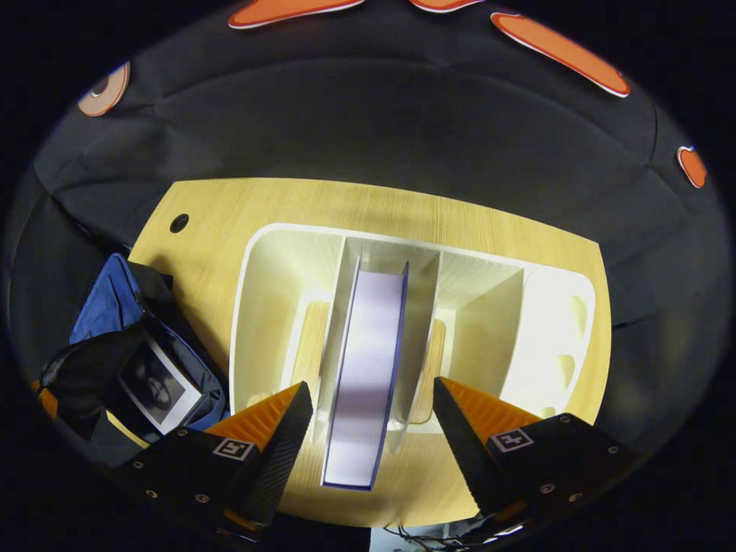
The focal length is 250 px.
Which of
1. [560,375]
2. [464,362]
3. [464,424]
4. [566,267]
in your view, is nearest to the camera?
[464,424]

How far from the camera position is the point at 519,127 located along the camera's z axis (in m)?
0.178

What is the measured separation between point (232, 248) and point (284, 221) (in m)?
0.105

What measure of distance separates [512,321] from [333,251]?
0.178 metres

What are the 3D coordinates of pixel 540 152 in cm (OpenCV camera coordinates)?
(21.1, -17.2, 20.5)

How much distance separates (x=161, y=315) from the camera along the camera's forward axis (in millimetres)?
281

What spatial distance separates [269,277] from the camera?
9.54 inches

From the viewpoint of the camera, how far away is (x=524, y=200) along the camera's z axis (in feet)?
1.119

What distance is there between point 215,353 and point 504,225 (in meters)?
0.564

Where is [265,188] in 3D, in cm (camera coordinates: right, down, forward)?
(-20.1, -19.7, 42.9)

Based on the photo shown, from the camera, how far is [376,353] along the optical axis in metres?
0.112

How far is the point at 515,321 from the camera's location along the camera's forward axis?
183 mm

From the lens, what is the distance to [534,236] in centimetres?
39.5

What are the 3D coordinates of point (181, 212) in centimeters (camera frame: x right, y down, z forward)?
(-41.8, -16.6, 41.8)

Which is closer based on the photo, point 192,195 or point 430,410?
point 430,410

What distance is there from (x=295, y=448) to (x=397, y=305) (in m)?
0.100

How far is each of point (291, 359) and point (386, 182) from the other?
36.0cm

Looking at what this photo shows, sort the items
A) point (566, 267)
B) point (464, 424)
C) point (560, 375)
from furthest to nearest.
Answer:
1. point (566, 267)
2. point (560, 375)
3. point (464, 424)

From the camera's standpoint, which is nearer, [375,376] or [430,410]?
[375,376]

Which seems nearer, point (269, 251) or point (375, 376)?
point (375, 376)

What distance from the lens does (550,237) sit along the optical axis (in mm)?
393

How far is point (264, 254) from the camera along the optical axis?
0.217 m

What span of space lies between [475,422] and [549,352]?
14.6 centimetres
